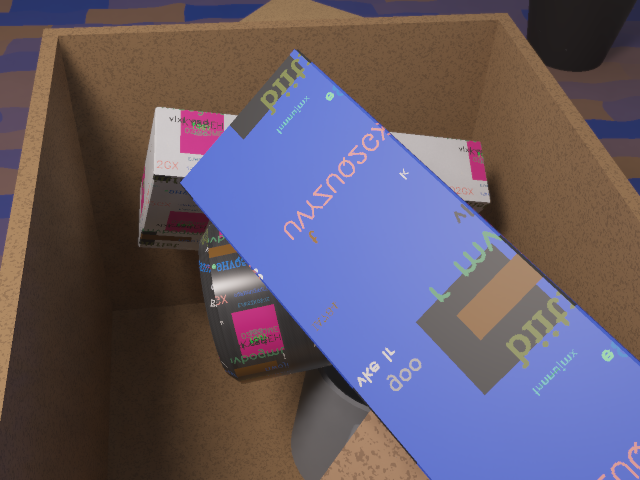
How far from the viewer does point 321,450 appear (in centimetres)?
42.5

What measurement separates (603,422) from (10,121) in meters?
0.645

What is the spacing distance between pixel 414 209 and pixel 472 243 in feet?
0.076

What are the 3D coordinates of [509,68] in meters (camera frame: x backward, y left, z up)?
(-0.436, -0.107, 0.096)

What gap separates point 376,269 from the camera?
25.7cm

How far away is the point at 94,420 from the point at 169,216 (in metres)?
0.122

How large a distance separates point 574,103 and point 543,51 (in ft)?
0.262

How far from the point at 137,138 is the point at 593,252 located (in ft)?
0.865

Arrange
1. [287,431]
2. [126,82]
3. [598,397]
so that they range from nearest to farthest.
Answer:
[598,397] → [126,82] → [287,431]

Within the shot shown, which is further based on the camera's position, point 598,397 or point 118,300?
point 118,300

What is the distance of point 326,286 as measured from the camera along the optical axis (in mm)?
264

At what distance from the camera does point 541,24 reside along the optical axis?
82.0 centimetres

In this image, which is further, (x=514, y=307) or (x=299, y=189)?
(x=299, y=189)

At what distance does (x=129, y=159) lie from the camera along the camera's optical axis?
469mm

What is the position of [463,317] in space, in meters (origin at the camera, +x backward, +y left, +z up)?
(-0.242, -0.045, -0.024)

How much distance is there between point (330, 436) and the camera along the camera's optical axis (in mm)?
413

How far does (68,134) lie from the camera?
1.365 feet

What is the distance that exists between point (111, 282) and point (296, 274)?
11.77 inches

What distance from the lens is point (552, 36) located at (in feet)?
2.682

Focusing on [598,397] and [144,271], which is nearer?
[598,397]

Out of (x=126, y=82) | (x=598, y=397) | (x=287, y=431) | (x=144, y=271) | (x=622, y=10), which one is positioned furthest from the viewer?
(x=622, y=10)

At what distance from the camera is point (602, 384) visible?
0.220 meters

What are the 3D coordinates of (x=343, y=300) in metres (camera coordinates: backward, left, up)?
(-0.261, -0.008, -0.020)
